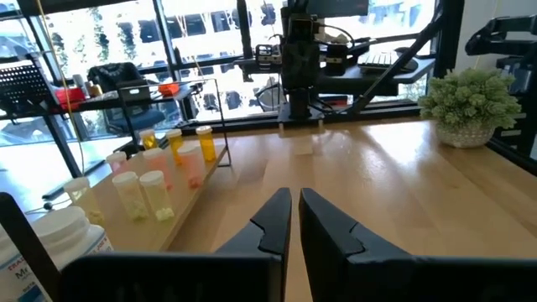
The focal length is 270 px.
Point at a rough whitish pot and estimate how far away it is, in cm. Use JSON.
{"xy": [461, 133], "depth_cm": 50.1}
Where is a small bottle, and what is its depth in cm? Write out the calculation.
Location: (154, 192)
Edges: (149, 171), (163, 219)
Apparent size = √((163 - 149)² + (219 - 171)²) = 50 px
Physical size ≈ 6.5 cm
Distance from the camera = focal length · physical size / apparent size = 270 · 6.5 / 50 = 35.1 cm
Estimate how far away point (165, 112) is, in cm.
259.2
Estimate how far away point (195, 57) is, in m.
2.812
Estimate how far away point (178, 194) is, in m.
0.409
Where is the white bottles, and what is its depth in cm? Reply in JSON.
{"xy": [58, 231], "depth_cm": 21.0}
